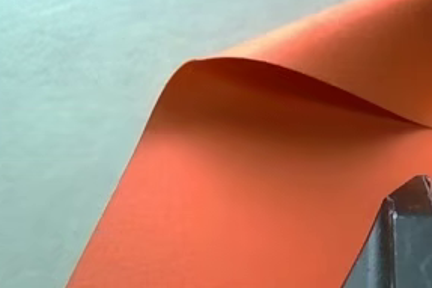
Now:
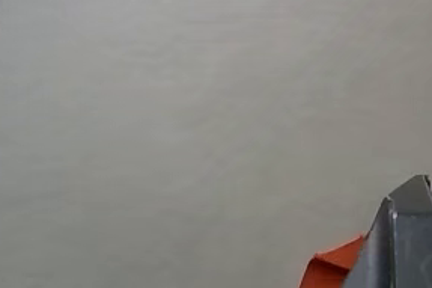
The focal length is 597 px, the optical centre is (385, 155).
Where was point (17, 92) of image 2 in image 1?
out of view
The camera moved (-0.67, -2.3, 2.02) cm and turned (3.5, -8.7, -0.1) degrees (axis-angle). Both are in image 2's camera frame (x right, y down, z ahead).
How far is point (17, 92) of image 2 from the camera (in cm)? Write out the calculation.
Same point in image 1: out of view, so can't triangulate
Estimated depth ≈ 12.0 cm
